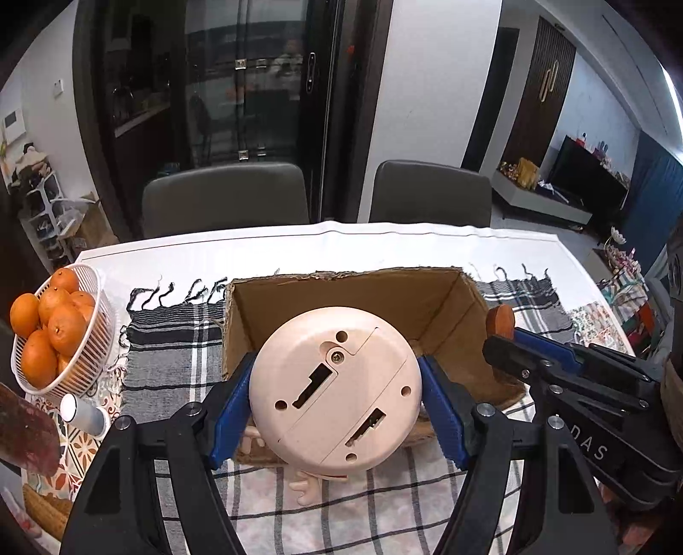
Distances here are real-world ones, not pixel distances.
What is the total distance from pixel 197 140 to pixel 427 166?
3.892 ft

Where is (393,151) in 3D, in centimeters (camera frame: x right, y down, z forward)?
(28.7, -72.9, 121.8)

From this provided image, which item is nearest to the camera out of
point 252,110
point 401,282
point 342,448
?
point 342,448

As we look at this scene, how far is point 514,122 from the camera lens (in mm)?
1736

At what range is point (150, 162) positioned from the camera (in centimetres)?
140.6

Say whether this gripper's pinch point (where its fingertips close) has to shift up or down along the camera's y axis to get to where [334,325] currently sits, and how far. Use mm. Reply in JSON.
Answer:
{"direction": "up", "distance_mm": 22}

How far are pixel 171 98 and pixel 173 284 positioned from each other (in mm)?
1134

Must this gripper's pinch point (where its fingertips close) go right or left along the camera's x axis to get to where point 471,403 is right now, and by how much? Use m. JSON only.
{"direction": "right", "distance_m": 0.047}

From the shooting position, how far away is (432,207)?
0.60 m

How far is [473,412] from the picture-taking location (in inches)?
2.86

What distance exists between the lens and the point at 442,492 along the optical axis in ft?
0.74

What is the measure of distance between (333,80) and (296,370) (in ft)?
4.56

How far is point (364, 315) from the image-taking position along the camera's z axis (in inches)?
3.97

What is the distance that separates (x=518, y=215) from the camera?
2.21m

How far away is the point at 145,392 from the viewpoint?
0.866 ft

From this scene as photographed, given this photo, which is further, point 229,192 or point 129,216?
point 129,216

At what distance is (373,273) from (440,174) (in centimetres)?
49.6

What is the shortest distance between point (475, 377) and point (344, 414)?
215 millimetres

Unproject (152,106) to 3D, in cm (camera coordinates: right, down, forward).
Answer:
(-128.2, -126.6, 111.6)

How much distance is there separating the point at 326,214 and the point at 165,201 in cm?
126.8

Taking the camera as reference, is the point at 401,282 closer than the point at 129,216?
Yes

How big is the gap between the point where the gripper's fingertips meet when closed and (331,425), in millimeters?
46

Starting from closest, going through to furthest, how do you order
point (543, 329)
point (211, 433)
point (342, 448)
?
point (211, 433) → point (342, 448) → point (543, 329)

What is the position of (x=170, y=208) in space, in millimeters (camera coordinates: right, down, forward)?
(-354, -172, 452)

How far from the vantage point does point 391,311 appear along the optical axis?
0.29 metres

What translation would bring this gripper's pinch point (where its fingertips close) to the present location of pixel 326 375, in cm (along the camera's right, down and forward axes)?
(-0.4, -0.4, -3.9)

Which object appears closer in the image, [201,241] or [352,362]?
[352,362]
